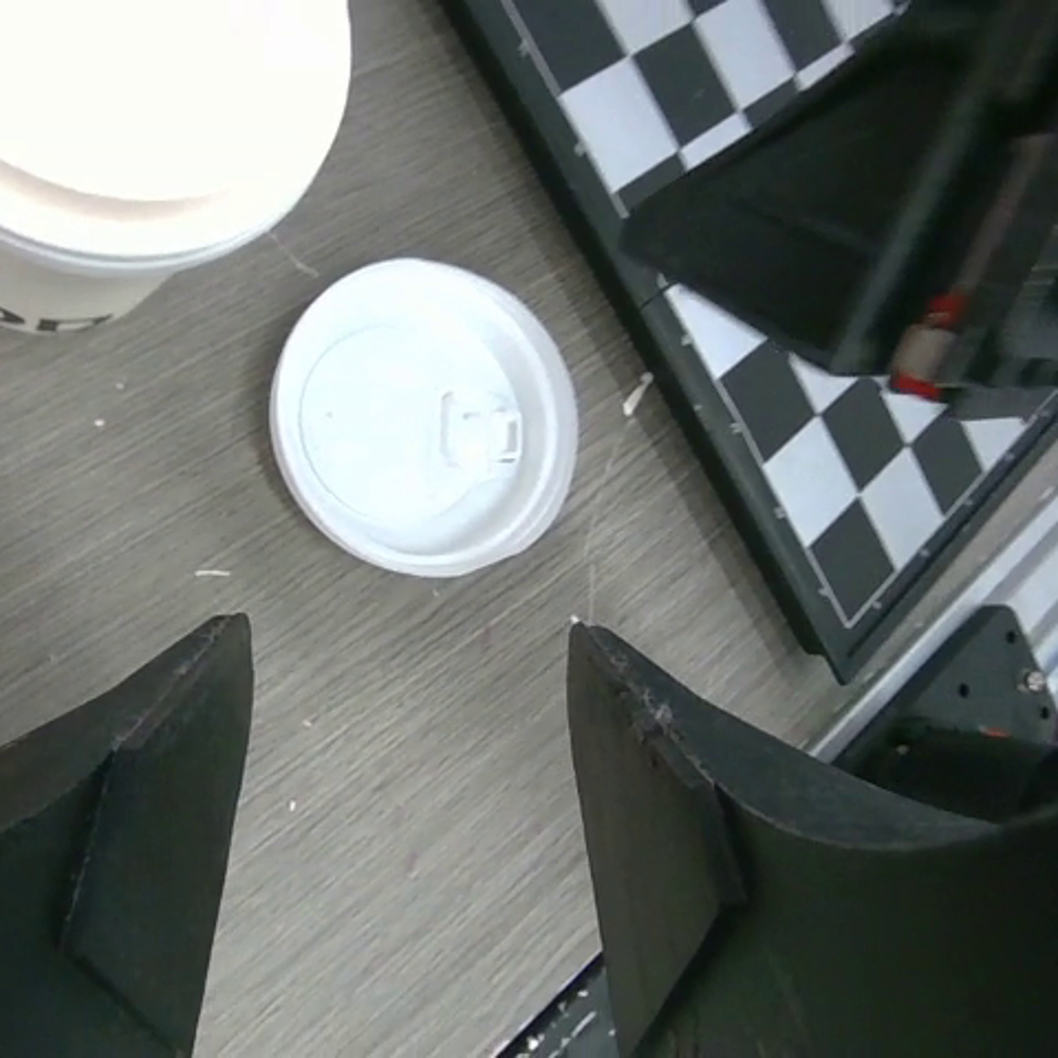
At what distance from the camera does the lid at 426,408 appear (centimeters)? Answer: 28.5
Confirm or deny: the lid at 426,408 is wider than 4 centimeters. Answer: Yes.
In three-dimensional space, how far apart are the lid at 426,408 and the checkerboard at 640,82 (centimeters)? Answer: 14.2
What's the distance from my viewpoint to the checkerboard (centimeters)? Answer: 32.2
